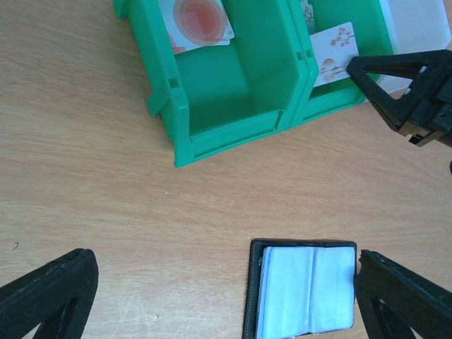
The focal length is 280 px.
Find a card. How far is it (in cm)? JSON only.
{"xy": [335, 47], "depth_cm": 26.8}
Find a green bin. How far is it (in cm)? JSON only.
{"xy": [220, 98], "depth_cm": 28.1}
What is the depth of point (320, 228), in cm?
33.1
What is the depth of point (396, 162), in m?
0.400
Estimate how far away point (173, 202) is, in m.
0.256
